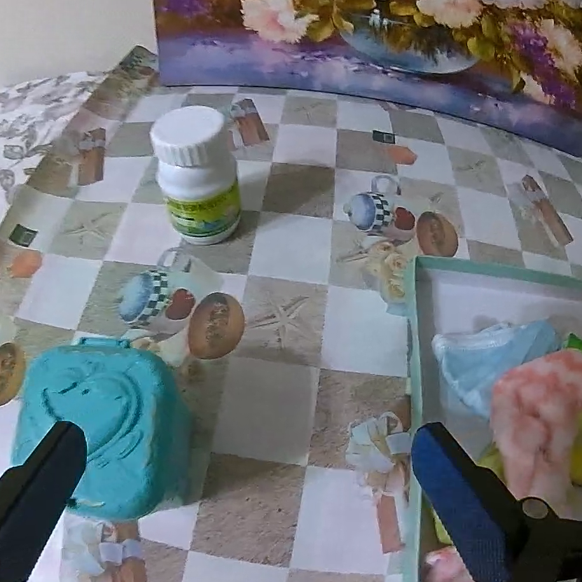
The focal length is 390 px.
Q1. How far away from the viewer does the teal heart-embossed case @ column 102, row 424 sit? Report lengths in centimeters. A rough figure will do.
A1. 16

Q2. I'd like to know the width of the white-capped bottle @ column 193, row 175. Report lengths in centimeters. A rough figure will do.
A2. 6

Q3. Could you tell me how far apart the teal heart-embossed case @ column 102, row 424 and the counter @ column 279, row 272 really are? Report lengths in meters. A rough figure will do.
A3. 0.18

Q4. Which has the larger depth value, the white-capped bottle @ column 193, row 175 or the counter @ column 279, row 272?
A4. counter

